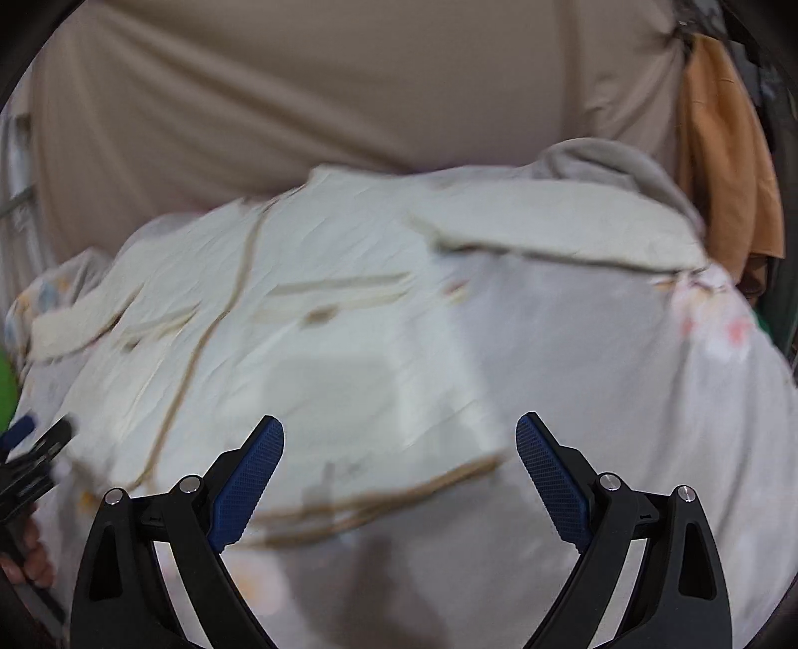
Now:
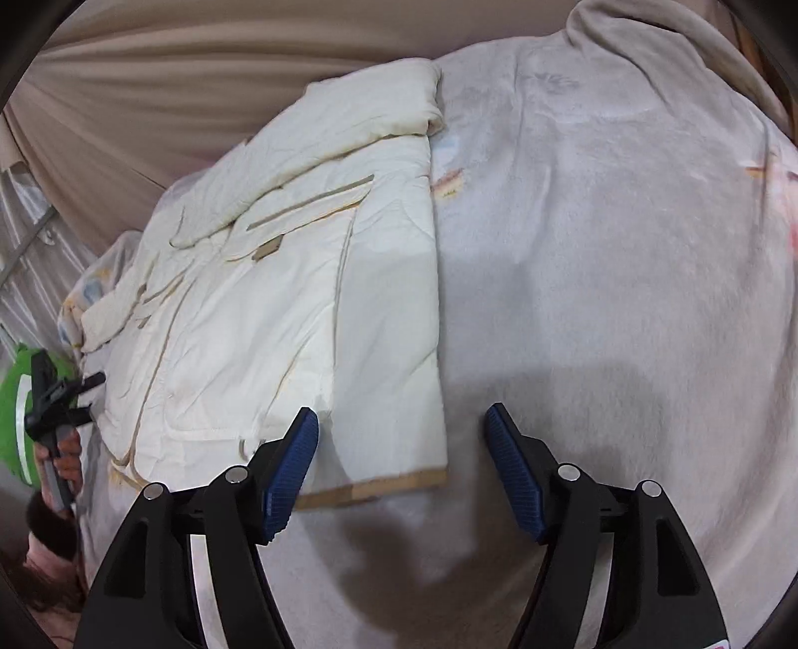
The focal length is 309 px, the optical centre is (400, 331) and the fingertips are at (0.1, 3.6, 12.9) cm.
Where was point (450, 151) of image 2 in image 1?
[451, 264]
